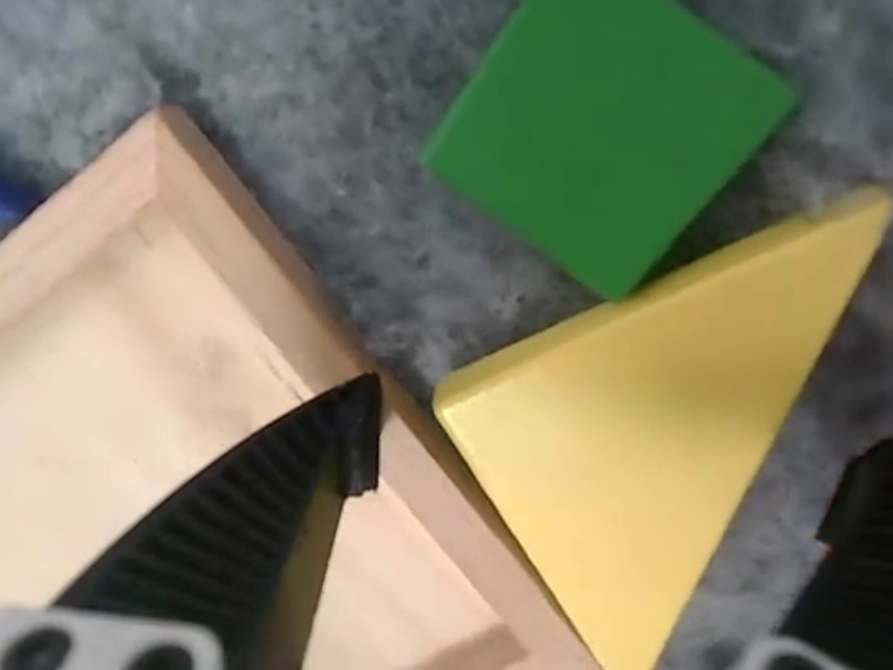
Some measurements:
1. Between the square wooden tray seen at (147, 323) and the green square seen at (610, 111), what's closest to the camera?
the green square
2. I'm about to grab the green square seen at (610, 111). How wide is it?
~3.6 centimeters
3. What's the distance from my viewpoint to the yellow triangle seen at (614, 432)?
~12.2 centimeters
